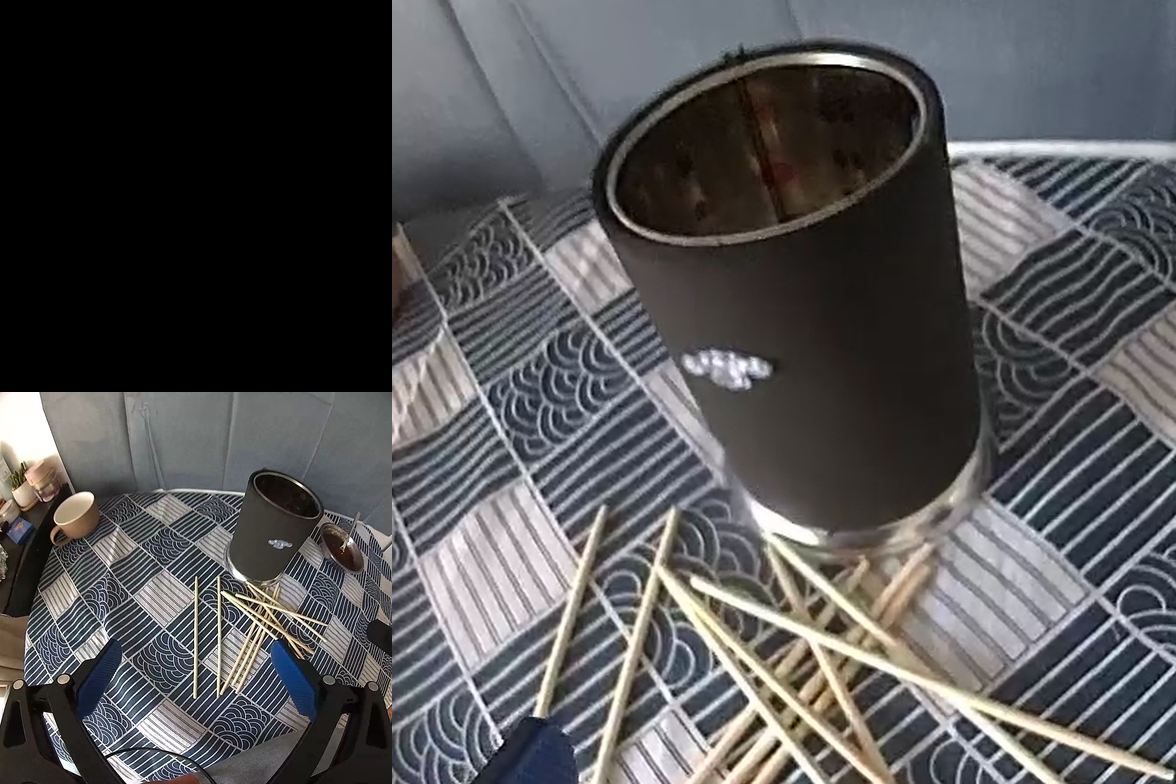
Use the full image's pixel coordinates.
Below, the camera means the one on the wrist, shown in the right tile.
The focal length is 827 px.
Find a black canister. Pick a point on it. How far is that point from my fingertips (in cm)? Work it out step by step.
Where the fingertips would meet: at (904, 721), depth ~ 12.9 cm
Black canister: at (800, 346), depth ~ 23.3 cm
Forward = object depth - fingertip depth = 23.3 - 12.9 = 10.4 cm
Right of the fingertips ~ -2.9 cm
Down from the fingertips ~ -7.9 cm
Total distance = sqrt(forward**2 + right**2 + down**2) = sqrt(10.4**2 + (-2.9)**2 + (-7.9)**2) = 13.4 cm
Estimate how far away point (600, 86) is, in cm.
42.2
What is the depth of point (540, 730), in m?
0.10
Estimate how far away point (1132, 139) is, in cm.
42.0
